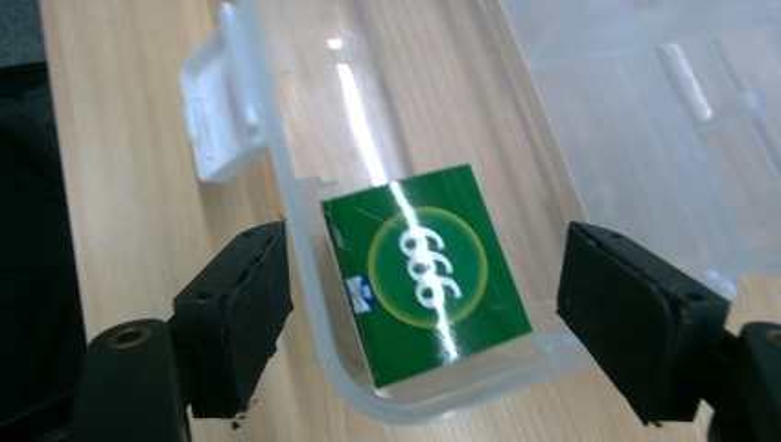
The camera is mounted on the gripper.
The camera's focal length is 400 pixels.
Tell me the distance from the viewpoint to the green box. 178 mm.
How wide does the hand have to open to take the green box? 73 mm.
